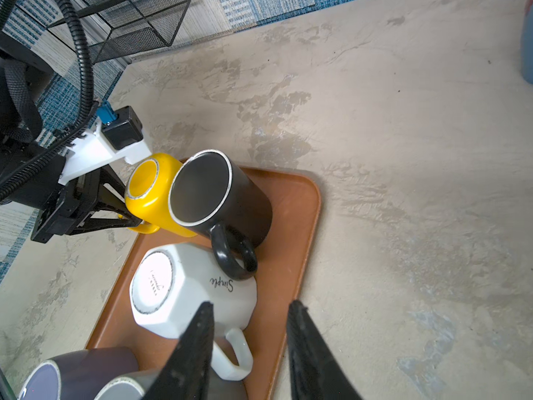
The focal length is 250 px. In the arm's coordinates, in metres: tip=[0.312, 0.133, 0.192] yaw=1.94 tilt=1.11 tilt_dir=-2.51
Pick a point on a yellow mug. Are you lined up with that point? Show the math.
Yellow mug: pixel (150, 195)
Going straight down, the gripper lands at: (338, 334)
Gap right in the image ≈ -0.163 m
Gap up in the image ≈ 0.127 m
Image right, in the arm's axes = (cos(yaw), sin(yaw)) = (cos(1.94), sin(1.94)) = (-0.361, 0.933)
Image up, in the arm's axes = (-sin(yaw), cos(yaw)) = (-0.933, -0.361)
Move = gap right * image right + gap up * image up = -0.163 * (-0.361, 0.933) + 0.127 * (-0.933, -0.361) = (-0.060, -0.198) m
Goal = tip + move = (0.312, 0.133) + (-0.060, -0.198) = (0.252, -0.065) m
Length of the move = sqrt((-0.060)^2 + (-0.198)^2) = 0.207 m
Lined up (within 0.02 m)? 0.207 >= 0.02, so no
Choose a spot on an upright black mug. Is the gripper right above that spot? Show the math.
Upright black mug: pixel (230, 195)
Going straight down, the gripper lands at: (338, 334)
Gap right in the image ≈ -0.058 m
Gap up in the image ≈ 0.102 m
Image right, in the arm's axes = (cos(yaw), sin(yaw)) = (cos(1.94), sin(1.94)) = (-0.361, 0.933)
Image up, in the arm's axes = (-sin(yaw), cos(yaw)) = (-0.933, -0.361)
Move = gap right * image right + gap up * image up = -0.058 * (-0.361, 0.933) + 0.102 * (-0.933, -0.361) = (-0.074, -0.091) m
Goal = tip + move = (0.312, 0.133) + (-0.074, -0.091) = (0.238, 0.042) m
Length of the move = sqrt((-0.074)^2 + (-0.091)^2) = 0.117 m
Lined up (within 0.02 m)? 0.117 >= 0.02, so no
